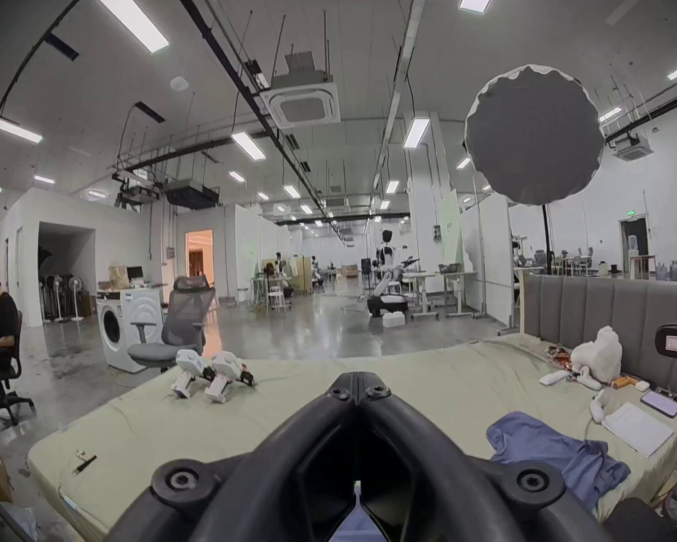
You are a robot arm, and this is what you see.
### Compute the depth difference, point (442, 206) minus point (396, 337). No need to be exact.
~1.4 m

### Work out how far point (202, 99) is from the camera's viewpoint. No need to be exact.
~4.6 m

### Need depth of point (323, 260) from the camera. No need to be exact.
~7.9 m

